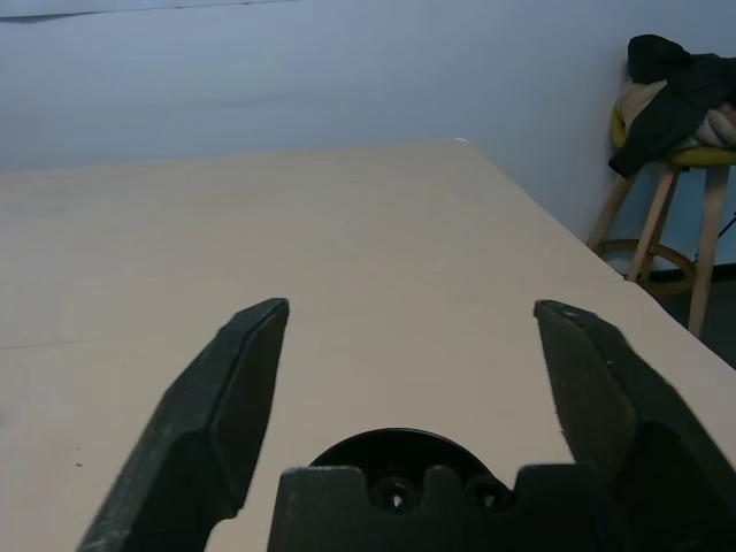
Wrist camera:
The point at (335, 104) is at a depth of 1234 mm.
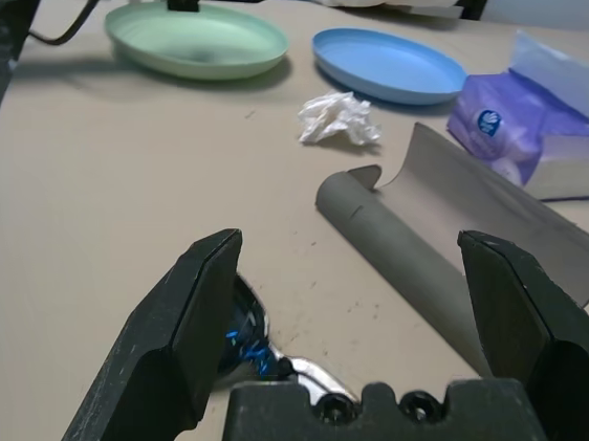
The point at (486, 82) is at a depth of 359 mm.
